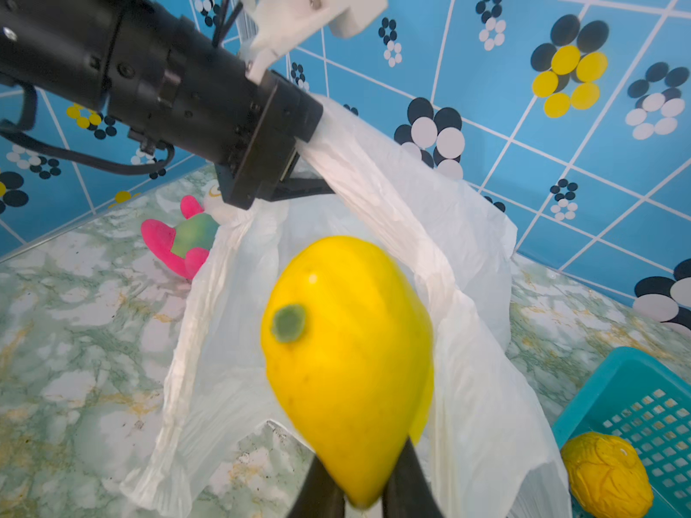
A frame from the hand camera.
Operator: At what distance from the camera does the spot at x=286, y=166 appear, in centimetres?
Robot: 17.8 cm.
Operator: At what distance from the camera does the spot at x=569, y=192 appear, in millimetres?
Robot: That's 463 mm.
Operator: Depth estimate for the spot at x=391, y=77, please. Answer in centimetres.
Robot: The camera is 54.4 cm from the spot at x=391, y=77.
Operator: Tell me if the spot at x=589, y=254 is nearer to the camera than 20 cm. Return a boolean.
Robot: False
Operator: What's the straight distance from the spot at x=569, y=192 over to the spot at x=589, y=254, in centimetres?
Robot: 11.7 cm
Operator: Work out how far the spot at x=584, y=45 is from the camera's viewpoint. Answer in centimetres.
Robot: 36.4 cm or so.
